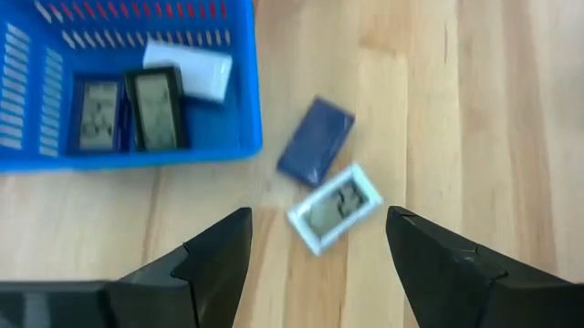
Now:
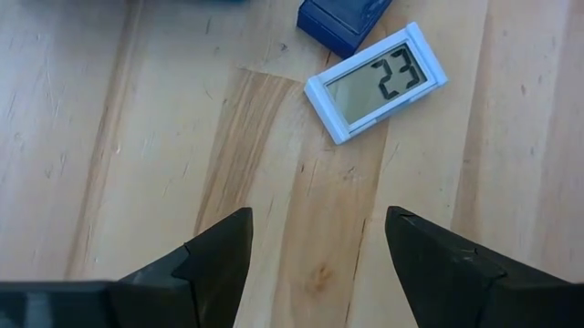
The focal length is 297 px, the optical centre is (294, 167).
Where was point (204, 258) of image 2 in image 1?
on the gripper
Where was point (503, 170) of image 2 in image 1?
hidden
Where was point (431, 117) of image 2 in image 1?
[378, 222]
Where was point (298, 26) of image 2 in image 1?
[278, 169]
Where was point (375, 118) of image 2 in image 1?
[337, 233]
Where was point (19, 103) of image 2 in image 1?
[82, 247]
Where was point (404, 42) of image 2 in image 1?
[351, 176]
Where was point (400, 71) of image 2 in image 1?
[350, 197]
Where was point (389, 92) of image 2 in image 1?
[344, 212]
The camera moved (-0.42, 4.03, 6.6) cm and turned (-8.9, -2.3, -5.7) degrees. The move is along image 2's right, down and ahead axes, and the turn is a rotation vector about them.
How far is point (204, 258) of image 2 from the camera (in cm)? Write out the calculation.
Same point in image 1: it moves with the camera, so can't triangulate
Depth: about 6.7 cm
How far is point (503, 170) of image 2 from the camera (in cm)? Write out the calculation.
Same point in image 1: hidden, so can't triangulate
Depth: about 16.1 cm
